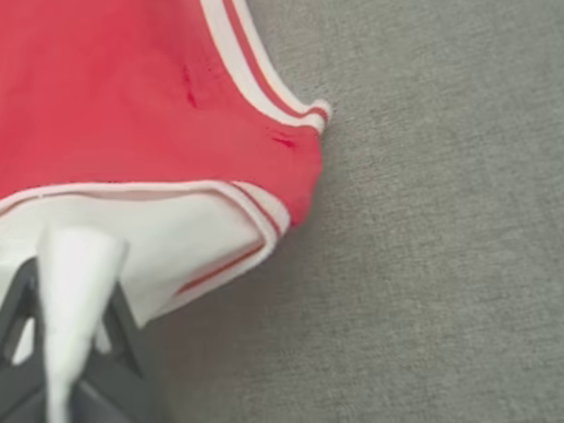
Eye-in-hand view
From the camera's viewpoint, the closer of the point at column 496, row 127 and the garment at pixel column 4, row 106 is the point at column 496, row 127.
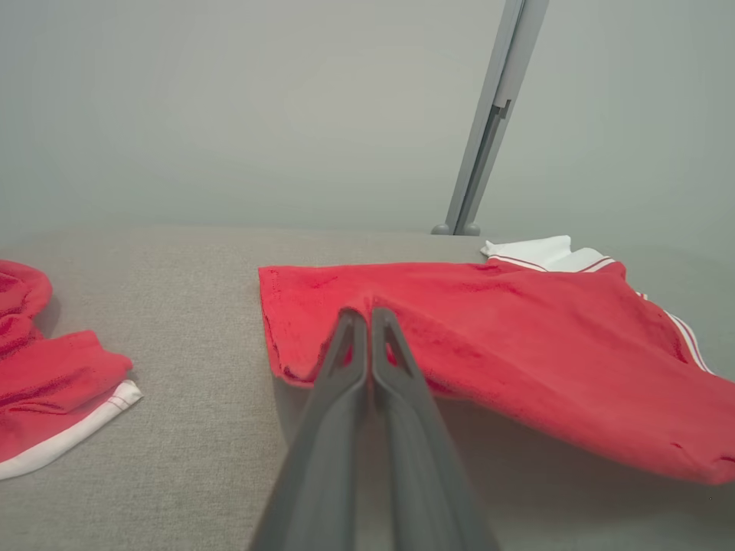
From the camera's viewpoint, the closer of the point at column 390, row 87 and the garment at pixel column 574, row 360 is the garment at pixel column 574, row 360.
